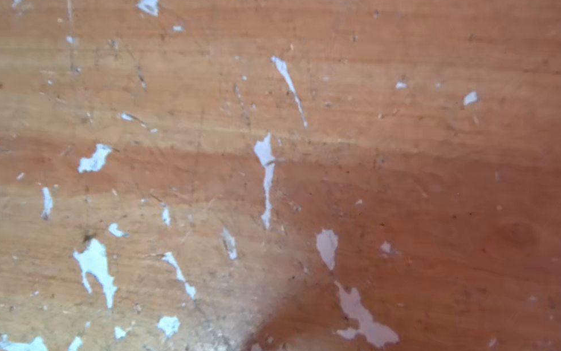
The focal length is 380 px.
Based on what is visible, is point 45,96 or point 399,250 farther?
point 45,96

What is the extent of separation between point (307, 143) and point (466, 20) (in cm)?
4.8

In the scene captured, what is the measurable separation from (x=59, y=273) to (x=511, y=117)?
0.438ft

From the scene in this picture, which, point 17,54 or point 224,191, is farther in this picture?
point 17,54

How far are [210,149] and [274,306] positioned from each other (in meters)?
0.04

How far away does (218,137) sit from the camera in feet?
0.36

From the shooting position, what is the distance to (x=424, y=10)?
93 millimetres

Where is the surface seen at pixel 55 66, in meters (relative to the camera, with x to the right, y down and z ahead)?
(-0.065, -0.029, 0.125)

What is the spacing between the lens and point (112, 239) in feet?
0.39

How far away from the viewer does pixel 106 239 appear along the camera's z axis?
119mm

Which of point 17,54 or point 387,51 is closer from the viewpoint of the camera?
point 387,51

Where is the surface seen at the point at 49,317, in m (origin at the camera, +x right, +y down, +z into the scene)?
(-0.070, 0.041, 0.125)

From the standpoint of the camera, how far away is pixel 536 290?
0.08 metres

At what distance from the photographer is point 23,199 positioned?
0.13 m

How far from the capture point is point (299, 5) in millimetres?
103

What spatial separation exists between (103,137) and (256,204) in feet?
0.16

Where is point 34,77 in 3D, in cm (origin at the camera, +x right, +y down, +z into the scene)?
(-7.2, -2.7, 12.7)

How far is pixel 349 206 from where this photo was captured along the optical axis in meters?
0.10

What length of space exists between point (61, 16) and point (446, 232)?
0.12 m

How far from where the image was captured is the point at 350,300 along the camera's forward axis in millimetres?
97
